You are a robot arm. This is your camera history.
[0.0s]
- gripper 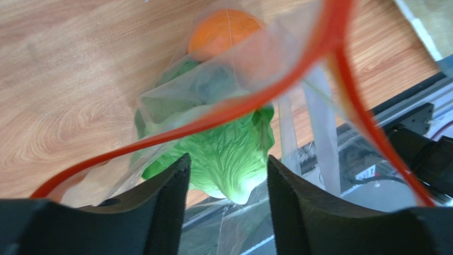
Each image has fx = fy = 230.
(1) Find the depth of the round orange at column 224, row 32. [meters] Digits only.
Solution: 0.203
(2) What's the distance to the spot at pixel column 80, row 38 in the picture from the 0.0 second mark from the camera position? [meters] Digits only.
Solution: 0.199
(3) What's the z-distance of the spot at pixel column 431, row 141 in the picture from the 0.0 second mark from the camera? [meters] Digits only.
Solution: 0.355
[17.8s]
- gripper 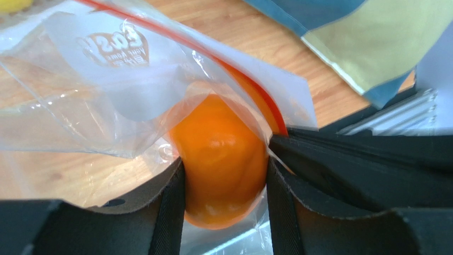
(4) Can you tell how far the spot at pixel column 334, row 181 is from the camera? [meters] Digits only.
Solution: 0.092
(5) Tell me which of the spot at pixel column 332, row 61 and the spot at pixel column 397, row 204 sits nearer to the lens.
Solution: spot at pixel column 397, row 204
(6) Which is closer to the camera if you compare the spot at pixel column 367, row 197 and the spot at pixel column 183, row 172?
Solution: spot at pixel column 367, row 197
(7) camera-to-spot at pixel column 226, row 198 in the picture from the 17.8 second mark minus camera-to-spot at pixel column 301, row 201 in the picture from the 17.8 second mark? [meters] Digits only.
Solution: 0.039
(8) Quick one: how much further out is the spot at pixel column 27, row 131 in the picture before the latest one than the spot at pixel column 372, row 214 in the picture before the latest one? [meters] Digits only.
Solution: 0.150
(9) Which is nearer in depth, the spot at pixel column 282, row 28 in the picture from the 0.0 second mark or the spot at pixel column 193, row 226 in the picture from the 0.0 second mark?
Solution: spot at pixel column 282, row 28 in the picture from the 0.0 second mark
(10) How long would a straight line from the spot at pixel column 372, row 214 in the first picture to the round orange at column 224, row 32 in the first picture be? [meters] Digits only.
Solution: 0.182
